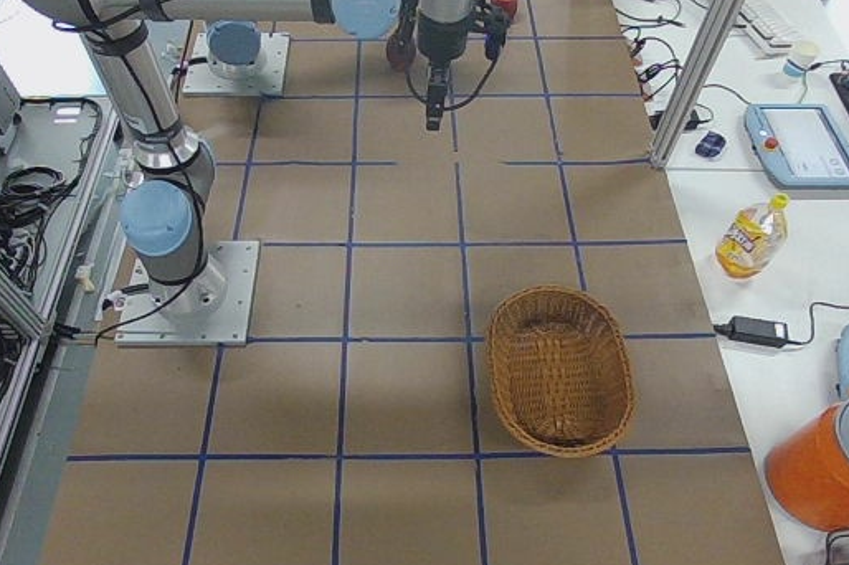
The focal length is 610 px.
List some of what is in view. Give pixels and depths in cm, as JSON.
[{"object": "white paper cup", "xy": [801, 55], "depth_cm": 162.7}, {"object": "aluminium frame post", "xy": [724, 15], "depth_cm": 109.7}, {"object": "dark blue checkered pouch", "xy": [711, 144], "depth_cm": 152.4}, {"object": "orange juice bottle", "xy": [754, 233], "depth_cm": 126.5}, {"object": "black power adapter", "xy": [768, 332], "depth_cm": 125.4}]
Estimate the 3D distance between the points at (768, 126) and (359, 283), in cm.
115.4
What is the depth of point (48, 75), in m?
2.83
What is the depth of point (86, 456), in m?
1.06
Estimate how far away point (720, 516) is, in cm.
100.4
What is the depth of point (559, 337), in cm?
115.7
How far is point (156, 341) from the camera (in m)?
1.18
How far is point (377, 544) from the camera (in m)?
0.99
